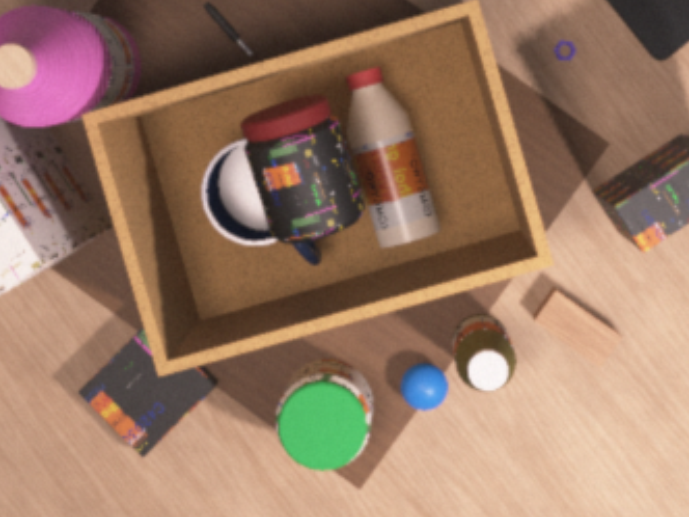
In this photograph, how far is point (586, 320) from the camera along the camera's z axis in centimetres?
152.5

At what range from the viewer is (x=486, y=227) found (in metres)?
1.545

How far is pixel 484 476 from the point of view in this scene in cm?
157.1

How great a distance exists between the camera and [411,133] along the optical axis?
1504 millimetres

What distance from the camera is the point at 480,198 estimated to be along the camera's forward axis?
5.062 feet

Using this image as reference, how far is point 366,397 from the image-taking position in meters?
1.498

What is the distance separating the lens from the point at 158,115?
1.545 metres

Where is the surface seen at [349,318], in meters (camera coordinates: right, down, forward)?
(0.004, 0.044, 1.338)

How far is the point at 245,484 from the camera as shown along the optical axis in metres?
1.579

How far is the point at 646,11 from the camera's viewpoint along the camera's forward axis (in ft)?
4.977
